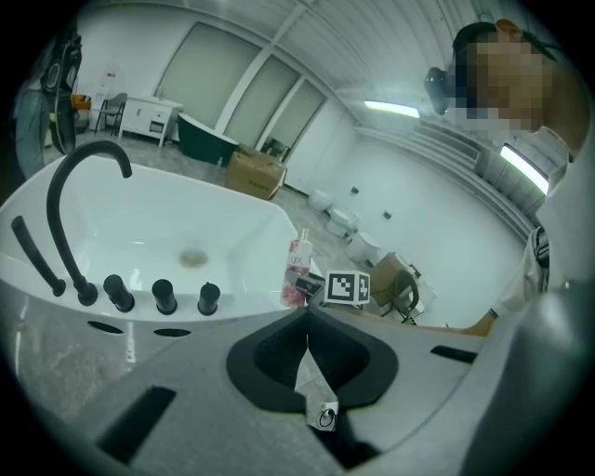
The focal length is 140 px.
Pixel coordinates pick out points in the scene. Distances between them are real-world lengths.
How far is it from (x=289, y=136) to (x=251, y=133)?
0.97 metres

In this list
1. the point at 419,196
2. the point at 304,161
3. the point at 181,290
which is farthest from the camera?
the point at 304,161

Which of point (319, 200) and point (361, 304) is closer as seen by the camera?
point (361, 304)

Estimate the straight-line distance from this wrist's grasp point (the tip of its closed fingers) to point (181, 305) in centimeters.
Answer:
34.4

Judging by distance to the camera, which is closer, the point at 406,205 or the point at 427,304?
the point at 427,304

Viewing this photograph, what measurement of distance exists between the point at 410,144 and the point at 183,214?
3.74 m

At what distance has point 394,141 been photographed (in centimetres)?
249.3

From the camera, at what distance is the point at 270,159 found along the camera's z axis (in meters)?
2.10

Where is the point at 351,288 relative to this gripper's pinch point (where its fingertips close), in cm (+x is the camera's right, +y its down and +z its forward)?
(8.3, 4.0, 13.3)

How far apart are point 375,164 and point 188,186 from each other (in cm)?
393.7

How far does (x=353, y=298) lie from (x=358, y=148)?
461.4 centimetres

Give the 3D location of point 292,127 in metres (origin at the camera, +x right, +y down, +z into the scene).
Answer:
(-0.259, -2.818, 3.029)

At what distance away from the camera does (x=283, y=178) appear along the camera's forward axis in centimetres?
221.9

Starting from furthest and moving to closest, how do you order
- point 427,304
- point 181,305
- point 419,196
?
point 419,196, point 427,304, point 181,305

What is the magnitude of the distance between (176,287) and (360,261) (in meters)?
2.86

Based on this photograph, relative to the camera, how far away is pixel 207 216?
76.4cm

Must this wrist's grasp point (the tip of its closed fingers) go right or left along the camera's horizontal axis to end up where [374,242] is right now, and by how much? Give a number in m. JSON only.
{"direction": "right", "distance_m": 1.444}

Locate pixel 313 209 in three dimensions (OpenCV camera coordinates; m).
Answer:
(0.302, -0.769, 3.710)

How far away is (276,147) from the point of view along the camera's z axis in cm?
320.3

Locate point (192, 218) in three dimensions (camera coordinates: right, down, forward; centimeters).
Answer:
(-65.7, -12.1, 71.2)

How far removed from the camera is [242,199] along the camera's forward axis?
0.84 metres

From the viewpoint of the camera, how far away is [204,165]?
2.08 meters

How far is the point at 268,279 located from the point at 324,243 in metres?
1.76

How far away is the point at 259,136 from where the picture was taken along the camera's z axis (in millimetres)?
2884

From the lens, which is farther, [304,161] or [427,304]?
[304,161]

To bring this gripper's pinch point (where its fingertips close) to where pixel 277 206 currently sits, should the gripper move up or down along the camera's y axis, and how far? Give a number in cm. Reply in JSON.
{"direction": "up", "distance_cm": 28.2}

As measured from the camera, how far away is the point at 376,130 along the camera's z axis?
9.151 feet
